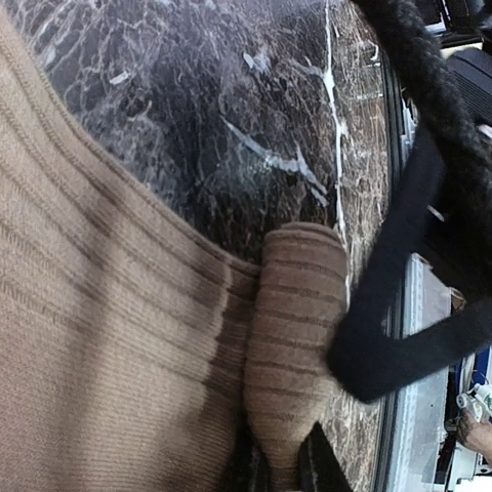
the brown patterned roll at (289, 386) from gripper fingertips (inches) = 1.0
